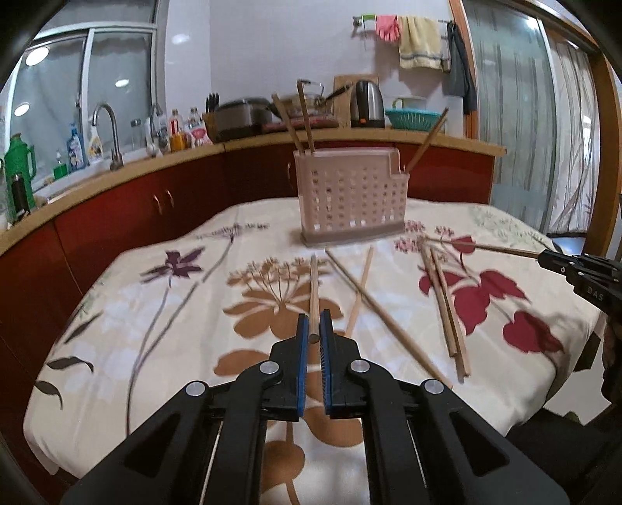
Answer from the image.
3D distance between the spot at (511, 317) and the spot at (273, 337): 28 centimeters
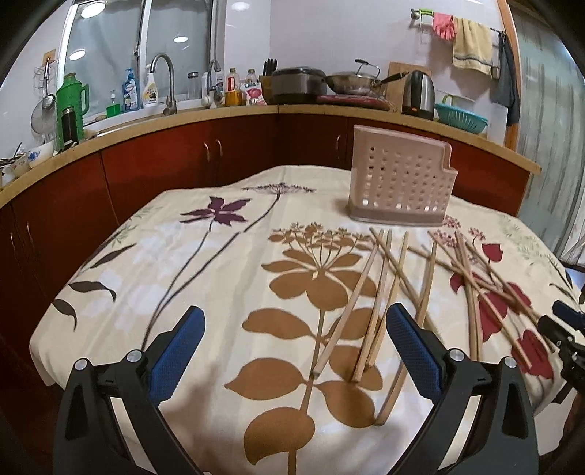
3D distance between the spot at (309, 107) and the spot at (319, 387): 98 centimeters
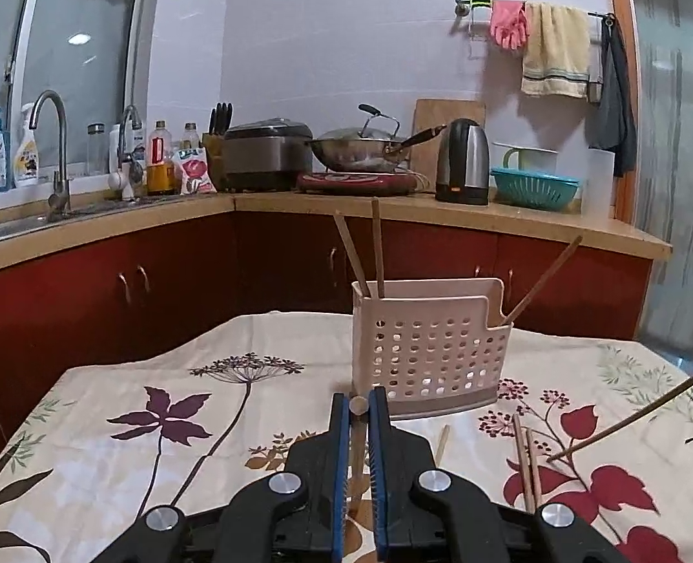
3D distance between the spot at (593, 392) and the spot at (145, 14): 193 centimeters
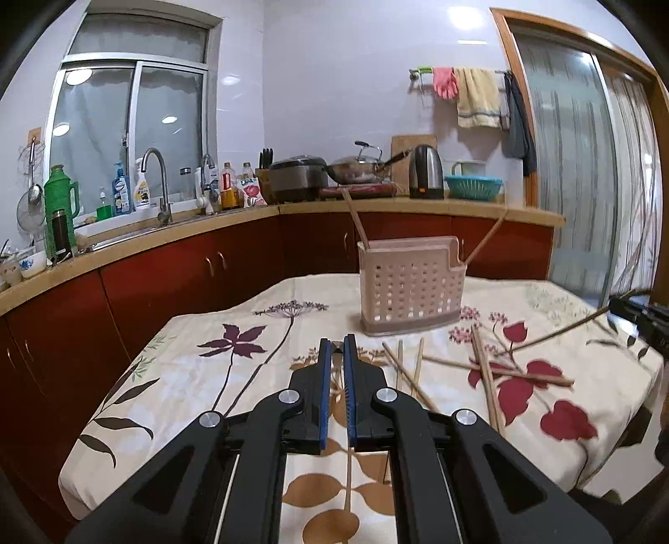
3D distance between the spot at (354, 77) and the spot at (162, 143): 124 centimeters
